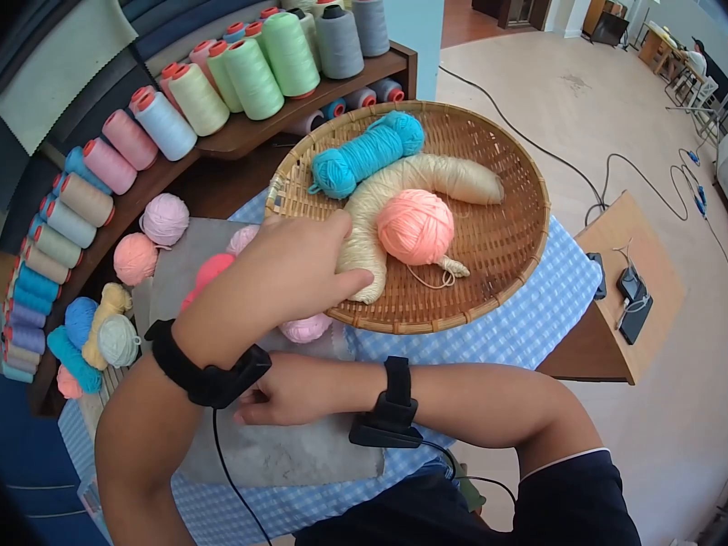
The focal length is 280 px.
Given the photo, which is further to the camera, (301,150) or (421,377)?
(301,150)

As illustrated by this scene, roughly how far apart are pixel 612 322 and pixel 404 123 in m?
0.622

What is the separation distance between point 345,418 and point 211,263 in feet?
0.721

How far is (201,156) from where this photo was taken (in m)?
0.335

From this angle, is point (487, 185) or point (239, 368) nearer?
point (239, 368)

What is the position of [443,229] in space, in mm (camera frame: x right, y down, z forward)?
(77, -43, 265)

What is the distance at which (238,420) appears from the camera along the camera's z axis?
238mm

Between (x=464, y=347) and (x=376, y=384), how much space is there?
0.121 meters

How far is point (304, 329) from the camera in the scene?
0.265 meters

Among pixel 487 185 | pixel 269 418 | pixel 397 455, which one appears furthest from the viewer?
pixel 487 185

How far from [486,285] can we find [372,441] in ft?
0.667

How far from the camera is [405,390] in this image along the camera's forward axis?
228 millimetres

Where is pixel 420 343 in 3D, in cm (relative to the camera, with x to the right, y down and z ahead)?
(6.2, 7.9, 30.2)

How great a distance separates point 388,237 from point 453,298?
0.309ft

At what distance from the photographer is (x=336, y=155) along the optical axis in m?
0.305

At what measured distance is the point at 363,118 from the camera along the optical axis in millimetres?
341

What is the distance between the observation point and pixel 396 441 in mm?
243

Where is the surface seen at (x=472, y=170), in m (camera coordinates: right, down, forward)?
(0.132, -0.125, 0.308)

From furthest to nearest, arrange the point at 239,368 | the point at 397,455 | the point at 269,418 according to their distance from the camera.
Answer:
1. the point at 397,455
2. the point at 269,418
3. the point at 239,368

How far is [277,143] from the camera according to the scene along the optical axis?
418 millimetres

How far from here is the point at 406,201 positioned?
0.269 meters

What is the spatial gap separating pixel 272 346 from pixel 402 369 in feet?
0.525

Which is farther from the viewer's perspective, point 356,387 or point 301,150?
point 301,150
